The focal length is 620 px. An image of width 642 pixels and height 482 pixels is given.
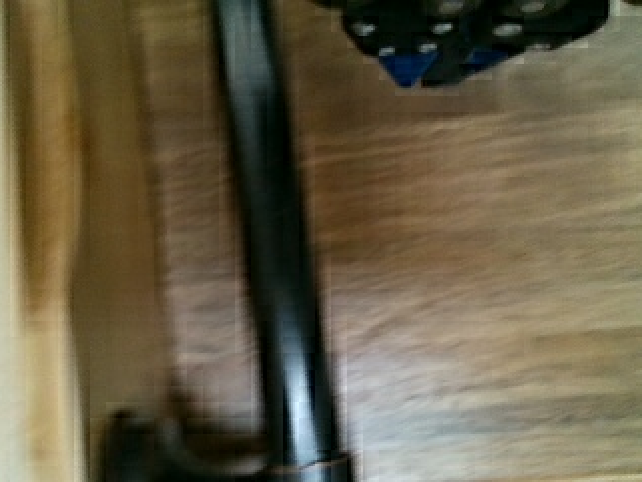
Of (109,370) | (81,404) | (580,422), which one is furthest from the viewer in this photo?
(580,422)

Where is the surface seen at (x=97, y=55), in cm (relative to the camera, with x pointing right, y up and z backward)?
(-7.1, 5.9, -19.5)

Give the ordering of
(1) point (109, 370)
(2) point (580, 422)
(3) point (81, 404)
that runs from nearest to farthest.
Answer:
1. (3) point (81, 404)
2. (1) point (109, 370)
3. (2) point (580, 422)

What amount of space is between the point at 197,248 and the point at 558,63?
0.518 feet

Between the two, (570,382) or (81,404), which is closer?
(81,404)

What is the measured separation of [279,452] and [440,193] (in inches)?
4.79

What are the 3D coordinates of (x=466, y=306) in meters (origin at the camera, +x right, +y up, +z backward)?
(0.054, -0.024, -0.231)

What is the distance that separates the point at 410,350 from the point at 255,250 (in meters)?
0.089

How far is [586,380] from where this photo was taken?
0.741 ft

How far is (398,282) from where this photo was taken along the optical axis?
0.233 metres

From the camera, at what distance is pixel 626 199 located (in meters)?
0.236

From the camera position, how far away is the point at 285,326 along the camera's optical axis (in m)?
0.162

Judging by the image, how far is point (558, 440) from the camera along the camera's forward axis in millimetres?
223

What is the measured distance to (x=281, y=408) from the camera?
159 mm

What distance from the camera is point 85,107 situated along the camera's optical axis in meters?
0.173

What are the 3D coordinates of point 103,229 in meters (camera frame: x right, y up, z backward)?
(-0.061, 0.003, -0.173)

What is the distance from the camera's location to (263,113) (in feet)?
0.562

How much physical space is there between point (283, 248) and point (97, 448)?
0.067m

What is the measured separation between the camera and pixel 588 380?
22.6cm

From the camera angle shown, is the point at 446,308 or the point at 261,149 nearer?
the point at 261,149

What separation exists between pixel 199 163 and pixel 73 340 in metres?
0.114

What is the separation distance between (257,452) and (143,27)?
0.172 m
